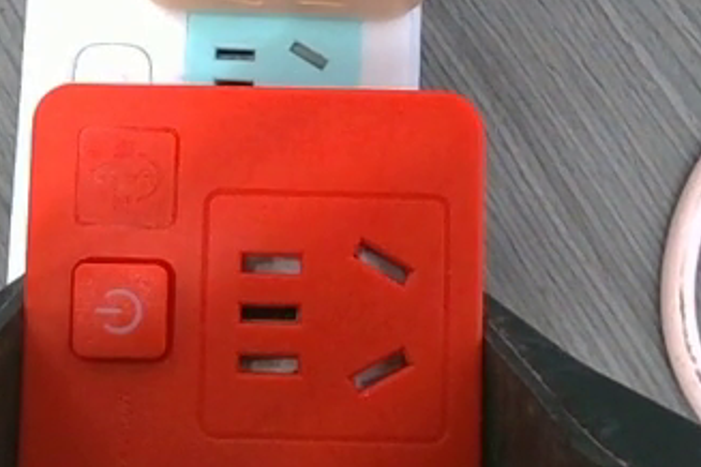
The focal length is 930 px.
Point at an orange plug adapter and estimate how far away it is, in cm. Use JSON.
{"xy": [251, 335], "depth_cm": 11.7}
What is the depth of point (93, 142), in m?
0.119
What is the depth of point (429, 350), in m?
0.117
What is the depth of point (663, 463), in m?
0.077
